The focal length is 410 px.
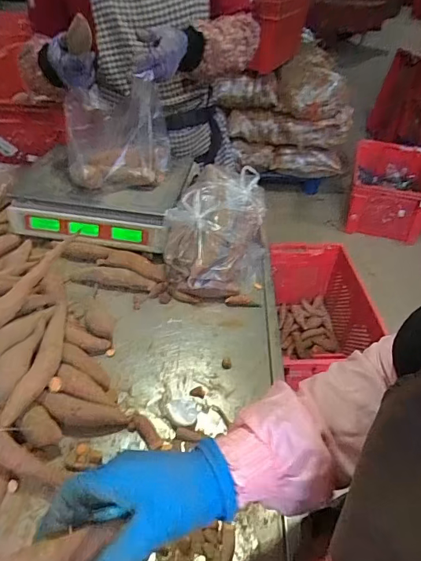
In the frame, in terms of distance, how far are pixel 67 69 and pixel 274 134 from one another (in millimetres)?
1895

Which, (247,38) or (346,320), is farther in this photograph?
(346,320)

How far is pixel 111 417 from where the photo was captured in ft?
1.845

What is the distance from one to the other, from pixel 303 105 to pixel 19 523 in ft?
8.129

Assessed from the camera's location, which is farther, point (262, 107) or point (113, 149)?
point (262, 107)

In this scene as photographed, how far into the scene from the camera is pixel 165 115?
1047 millimetres

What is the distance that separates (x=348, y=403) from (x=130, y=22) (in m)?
0.953

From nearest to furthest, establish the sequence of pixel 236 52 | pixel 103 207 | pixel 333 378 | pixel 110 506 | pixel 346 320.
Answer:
pixel 110 506, pixel 333 378, pixel 103 207, pixel 236 52, pixel 346 320

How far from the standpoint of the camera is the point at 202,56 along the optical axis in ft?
3.111

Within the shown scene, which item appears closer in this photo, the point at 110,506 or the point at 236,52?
the point at 110,506

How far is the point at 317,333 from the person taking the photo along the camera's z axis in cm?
182.0

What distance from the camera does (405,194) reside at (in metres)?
2.233

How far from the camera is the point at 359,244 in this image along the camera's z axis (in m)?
2.470

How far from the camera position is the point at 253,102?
94.69 inches

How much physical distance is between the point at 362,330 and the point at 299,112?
1388mm

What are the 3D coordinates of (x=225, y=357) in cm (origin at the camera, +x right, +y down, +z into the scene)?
(2.4, 12.5, 66.7)

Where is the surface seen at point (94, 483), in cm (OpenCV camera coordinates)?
(-8.3, 14.5, 29.4)

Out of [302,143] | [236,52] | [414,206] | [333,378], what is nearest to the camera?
[333,378]

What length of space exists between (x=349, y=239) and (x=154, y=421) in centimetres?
214.4

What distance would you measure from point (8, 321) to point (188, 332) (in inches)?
11.05

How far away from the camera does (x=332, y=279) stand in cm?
187.8

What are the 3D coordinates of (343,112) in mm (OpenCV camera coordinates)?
(823, -1037, 2545)

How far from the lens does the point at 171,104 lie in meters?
1.048
